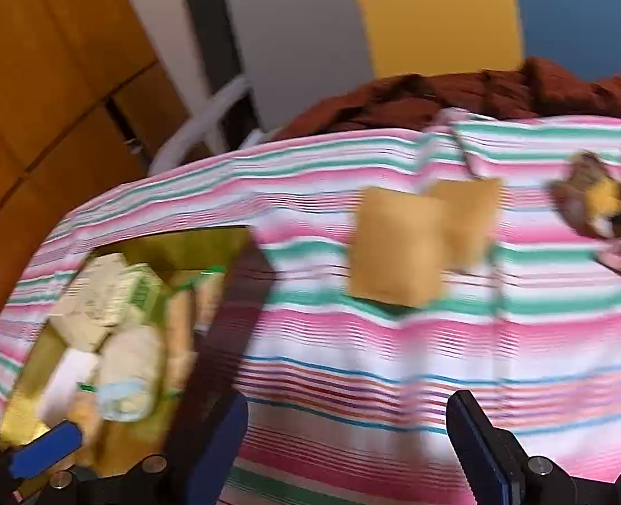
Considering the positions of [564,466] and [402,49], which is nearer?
[564,466]

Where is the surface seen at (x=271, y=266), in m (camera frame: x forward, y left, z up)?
(0.270, 0.030, -0.011)

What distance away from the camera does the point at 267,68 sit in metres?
0.89

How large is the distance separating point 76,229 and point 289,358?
0.61 metres

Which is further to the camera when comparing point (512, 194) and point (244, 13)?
point (244, 13)

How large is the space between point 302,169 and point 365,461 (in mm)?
306

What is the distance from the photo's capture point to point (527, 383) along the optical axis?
155 millimetres

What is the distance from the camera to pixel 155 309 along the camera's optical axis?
32.1cm

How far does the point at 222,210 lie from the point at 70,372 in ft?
0.79

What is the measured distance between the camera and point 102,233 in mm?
517

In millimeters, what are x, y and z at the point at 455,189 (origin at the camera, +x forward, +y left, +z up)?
(229, -100, 47)

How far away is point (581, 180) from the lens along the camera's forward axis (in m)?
0.20

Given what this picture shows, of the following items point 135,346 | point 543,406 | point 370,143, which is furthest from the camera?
point 370,143

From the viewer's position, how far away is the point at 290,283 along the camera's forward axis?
0.27 meters

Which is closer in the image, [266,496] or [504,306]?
[266,496]

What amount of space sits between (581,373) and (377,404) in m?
0.12

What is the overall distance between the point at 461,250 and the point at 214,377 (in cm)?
17.4

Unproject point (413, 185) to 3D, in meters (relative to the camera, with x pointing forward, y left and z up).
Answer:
(0.320, -0.097, 0.066)

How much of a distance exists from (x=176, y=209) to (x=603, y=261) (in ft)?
1.53

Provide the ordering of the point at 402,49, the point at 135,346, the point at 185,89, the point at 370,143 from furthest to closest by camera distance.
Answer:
1. the point at 185,89
2. the point at 402,49
3. the point at 370,143
4. the point at 135,346

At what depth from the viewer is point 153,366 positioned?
240mm

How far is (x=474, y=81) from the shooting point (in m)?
0.66

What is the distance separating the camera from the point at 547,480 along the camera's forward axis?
54mm
